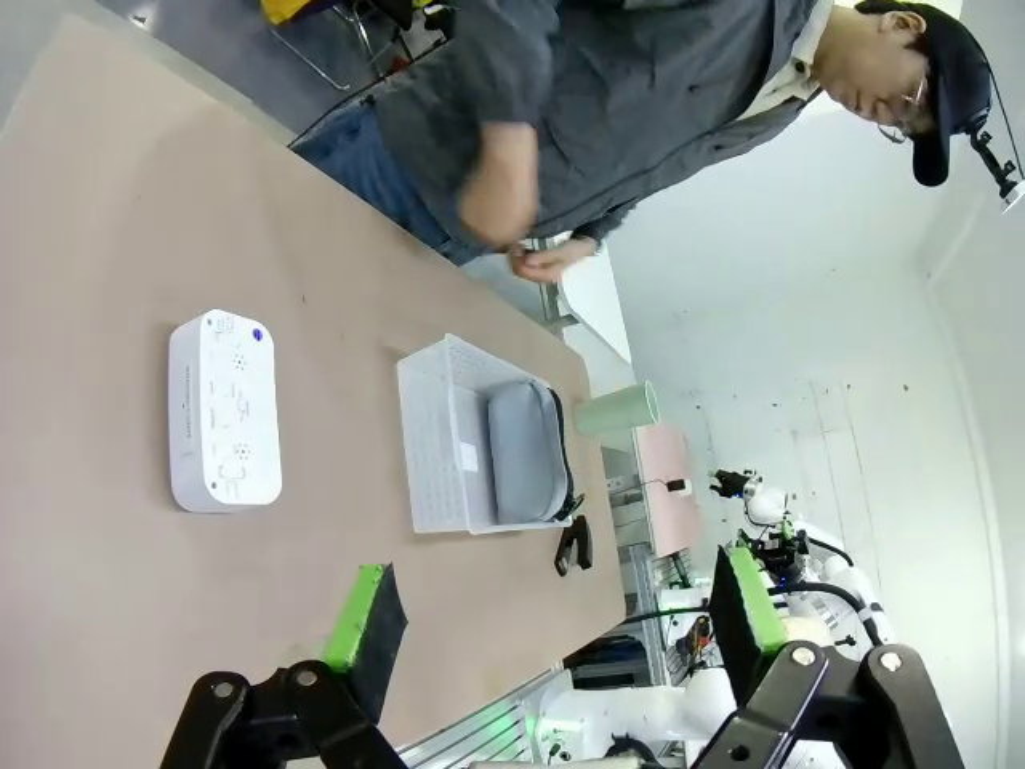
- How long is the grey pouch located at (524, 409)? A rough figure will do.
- 19 cm
